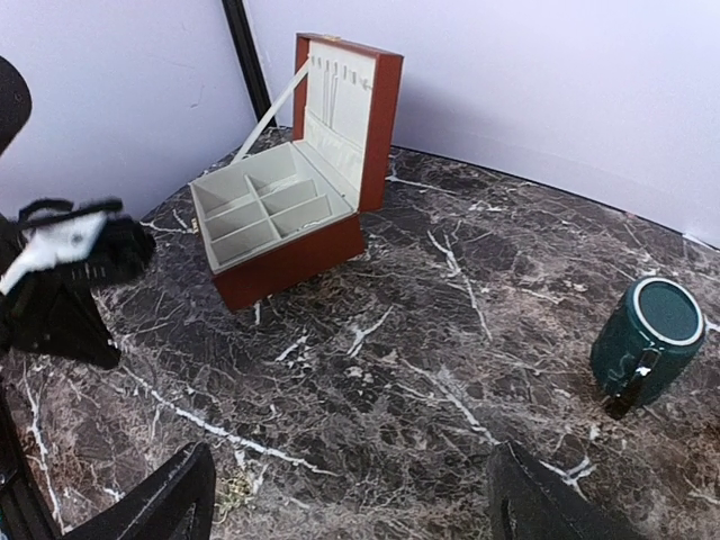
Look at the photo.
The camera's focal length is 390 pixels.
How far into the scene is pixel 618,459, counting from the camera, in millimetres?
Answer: Roughly 239 millimetres
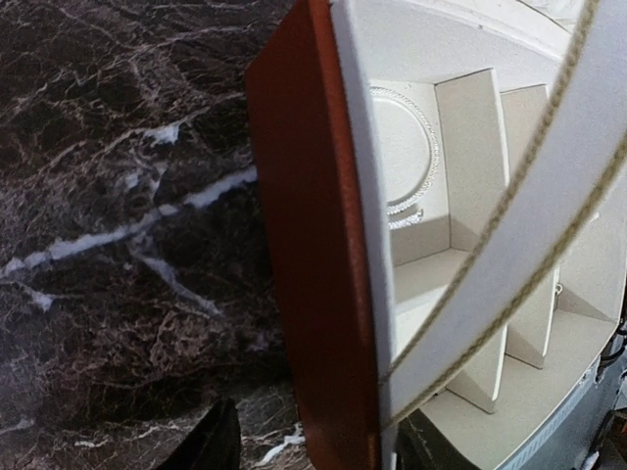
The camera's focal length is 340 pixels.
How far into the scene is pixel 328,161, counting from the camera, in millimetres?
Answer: Roughly 67 millimetres
